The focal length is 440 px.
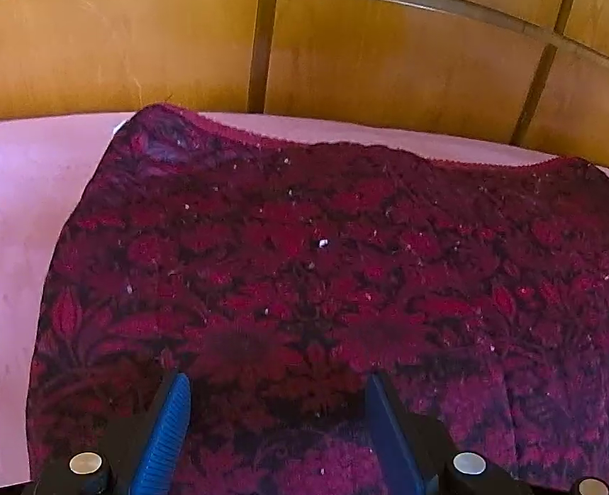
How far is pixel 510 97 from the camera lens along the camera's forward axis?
545 millimetres

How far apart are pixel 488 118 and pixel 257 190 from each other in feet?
1.590

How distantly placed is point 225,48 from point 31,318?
36.4 centimetres

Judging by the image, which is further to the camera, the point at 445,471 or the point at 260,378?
the point at 260,378

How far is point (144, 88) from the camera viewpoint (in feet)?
1.500

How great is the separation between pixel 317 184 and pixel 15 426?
181 mm

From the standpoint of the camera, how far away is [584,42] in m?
0.488

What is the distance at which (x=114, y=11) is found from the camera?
0.387 metres

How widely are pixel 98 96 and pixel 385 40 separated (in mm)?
339

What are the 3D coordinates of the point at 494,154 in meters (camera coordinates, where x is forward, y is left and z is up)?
(0.491, -0.231, 0.115)

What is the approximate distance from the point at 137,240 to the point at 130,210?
0.020m

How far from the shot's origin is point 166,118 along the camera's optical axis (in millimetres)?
236

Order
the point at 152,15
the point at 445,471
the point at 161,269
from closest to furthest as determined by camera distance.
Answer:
the point at 445,471, the point at 161,269, the point at 152,15

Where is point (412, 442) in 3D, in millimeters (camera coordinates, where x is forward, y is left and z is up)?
(86, -24, -41)

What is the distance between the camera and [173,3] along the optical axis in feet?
1.303

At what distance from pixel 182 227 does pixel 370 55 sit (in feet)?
1.303

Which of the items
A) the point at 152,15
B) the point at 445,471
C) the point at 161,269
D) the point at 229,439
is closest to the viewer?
the point at 445,471

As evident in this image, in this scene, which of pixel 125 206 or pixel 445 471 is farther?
pixel 125 206

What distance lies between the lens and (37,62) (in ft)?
1.309

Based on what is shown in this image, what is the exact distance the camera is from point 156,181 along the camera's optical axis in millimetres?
200

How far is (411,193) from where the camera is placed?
0.211 metres

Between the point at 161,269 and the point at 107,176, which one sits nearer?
the point at 161,269

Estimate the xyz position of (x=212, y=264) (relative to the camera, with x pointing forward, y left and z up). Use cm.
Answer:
(16.1, 3.4, -0.6)
